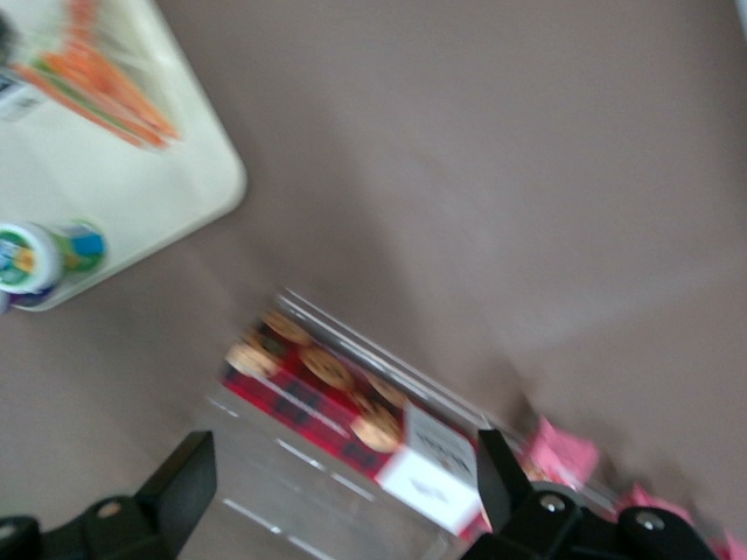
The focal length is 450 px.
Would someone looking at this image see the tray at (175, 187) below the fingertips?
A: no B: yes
A: no
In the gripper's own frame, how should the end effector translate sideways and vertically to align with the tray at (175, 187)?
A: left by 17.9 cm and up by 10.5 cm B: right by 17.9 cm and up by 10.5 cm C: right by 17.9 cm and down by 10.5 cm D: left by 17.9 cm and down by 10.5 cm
A: left by 17.9 cm and up by 10.5 cm
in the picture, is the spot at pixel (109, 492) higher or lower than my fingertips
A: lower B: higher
A: lower
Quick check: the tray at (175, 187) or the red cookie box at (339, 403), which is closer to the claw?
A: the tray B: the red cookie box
B: the red cookie box
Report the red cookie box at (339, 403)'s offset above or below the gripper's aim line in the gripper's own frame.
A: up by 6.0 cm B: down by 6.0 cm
B: down by 6.0 cm
